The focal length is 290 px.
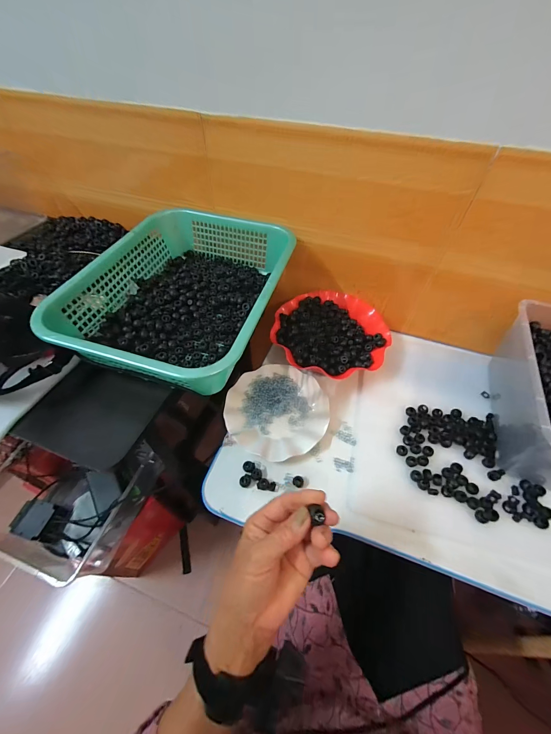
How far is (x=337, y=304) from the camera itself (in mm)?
641

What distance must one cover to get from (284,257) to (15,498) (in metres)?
1.37

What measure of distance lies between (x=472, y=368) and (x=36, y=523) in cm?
101.9

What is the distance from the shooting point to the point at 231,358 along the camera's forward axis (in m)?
0.36

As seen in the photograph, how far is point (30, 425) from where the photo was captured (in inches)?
16.16

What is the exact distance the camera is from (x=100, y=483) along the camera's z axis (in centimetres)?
72.7

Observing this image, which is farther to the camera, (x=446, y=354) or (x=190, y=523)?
(x=190, y=523)

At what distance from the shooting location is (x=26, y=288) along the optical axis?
1.851ft

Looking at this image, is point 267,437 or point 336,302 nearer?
point 267,437

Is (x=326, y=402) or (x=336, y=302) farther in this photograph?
(x=336, y=302)

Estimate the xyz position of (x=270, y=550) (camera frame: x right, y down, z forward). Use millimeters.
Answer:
(-4, 162, 254)

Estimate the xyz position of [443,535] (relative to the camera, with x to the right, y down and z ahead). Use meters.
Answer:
(0.243, 0.244, 0.416)

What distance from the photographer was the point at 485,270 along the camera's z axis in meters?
0.55

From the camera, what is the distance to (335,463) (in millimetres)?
478

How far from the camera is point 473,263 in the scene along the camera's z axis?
1.801 ft

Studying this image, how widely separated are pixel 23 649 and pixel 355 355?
5.261 feet

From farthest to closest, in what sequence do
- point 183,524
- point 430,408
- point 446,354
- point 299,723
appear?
1. point 183,524
2. point 446,354
3. point 430,408
4. point 299,723

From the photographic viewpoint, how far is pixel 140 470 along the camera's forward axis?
62.4 cm

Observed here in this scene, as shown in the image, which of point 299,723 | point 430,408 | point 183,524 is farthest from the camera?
point 183,524

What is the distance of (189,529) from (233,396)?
0.74 m

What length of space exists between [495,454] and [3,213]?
1409 mm

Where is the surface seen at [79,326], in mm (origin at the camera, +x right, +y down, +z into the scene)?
(-313, -64, 457)

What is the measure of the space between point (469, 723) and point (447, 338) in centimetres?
59.6
